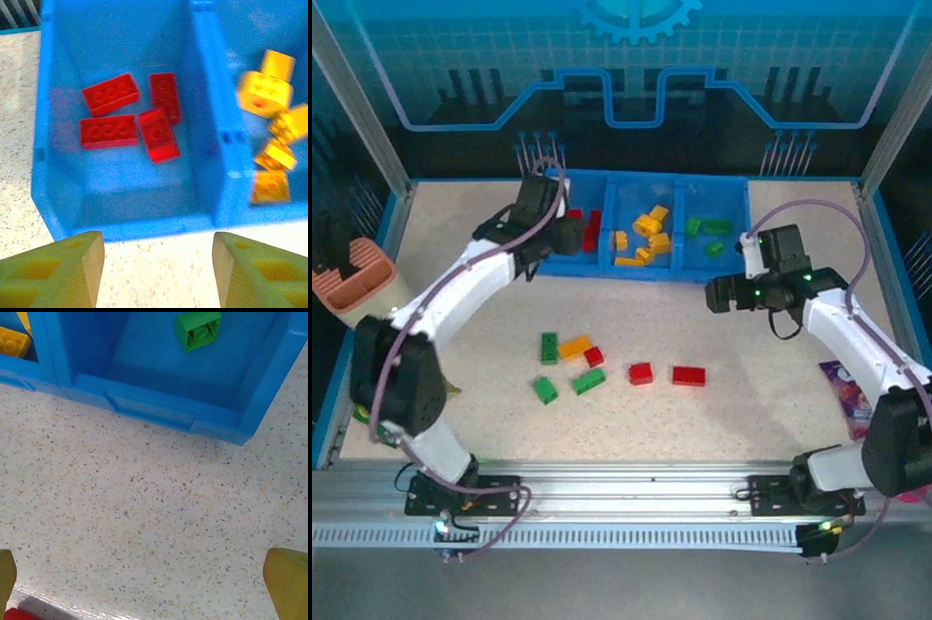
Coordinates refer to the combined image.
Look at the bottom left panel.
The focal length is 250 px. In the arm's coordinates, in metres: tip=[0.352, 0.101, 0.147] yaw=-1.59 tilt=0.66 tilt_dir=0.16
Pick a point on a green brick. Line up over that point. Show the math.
Green brick: at (198, 328)
Spot straight below the gripper: (159, 535)
Gap right in the image ≈ 0.042 m
Gap up in the image ≈ 0.180 m
Image right, in the arm's axes = (cos(yaw), sin(yaw)) = (cos(-1.59), sin(-1.59)) = (-0.019, -1.000)
Image up, in the arm's axes = (-sin(yaw), cos(yaw)) = (1.000, -0.019)
Move = gap right × image right + gap up × image up = 0.042 × (-0.019, -1.000) + 0.180 × (1.000, -0.019) = (0.179, -0.045) m
New position = tip + move = (0.352, 0.101) + (0.179, -0.045) = (0.531, 0.056) m
Distance to move = √(0.179² + (-0.045)²) = 0.185 m
Already lined up (within 0.02 m)? 0.185 ≥ 0.02, so no
